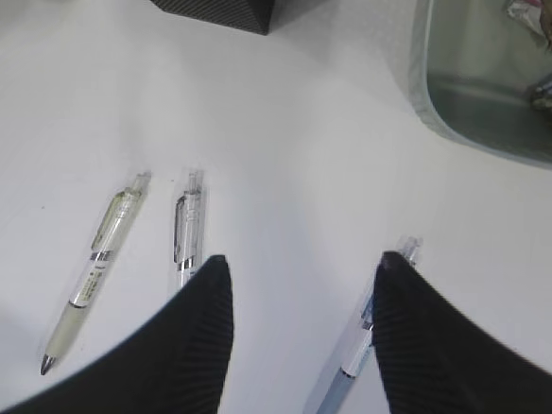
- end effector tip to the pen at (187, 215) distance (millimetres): 195
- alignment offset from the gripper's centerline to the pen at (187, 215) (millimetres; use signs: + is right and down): -70, 79
